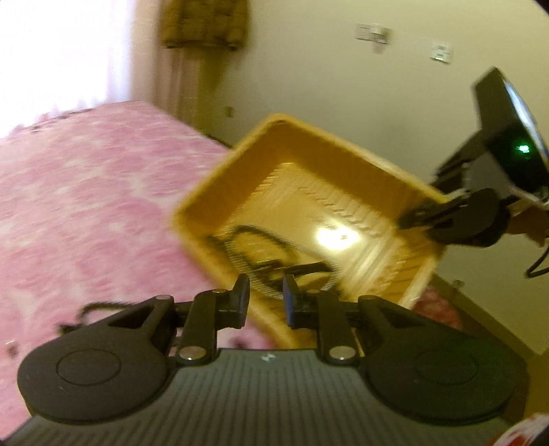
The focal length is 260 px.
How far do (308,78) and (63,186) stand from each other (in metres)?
1.34

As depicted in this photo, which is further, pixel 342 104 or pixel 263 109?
pixel 263 109

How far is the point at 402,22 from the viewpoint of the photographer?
31.38 inches

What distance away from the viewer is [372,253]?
275 mm

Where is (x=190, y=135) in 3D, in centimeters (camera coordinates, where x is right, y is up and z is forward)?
(-22.4, 23.8, 69.9)

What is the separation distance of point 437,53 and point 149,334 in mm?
1267

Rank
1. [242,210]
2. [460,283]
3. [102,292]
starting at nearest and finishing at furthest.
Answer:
[102,292]
[242,210]
[460,283]

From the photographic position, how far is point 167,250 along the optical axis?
1.058ft

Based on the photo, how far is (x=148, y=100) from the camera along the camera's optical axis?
1621 millimetres

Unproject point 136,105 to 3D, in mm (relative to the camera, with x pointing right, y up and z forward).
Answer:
(-599, 508, 980)

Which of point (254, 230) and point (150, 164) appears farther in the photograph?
point (150, 164)

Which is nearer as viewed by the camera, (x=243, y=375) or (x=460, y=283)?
(x=243, y=375)

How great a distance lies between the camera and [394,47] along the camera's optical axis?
88.9cm

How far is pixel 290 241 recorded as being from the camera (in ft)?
1.01

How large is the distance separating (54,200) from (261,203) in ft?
1.38

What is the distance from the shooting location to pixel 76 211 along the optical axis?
14.29 inches

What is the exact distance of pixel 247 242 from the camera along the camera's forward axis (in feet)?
1.06

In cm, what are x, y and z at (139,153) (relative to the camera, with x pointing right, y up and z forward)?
(-32.4, 15.9, 57.5)

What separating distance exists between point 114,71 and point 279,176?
172.9 centimetres

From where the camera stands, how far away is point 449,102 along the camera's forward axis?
0.81 metres

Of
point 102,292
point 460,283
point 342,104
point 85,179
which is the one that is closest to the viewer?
point 102,292

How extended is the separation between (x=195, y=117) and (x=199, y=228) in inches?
76.89

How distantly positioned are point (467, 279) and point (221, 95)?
7.062 ft
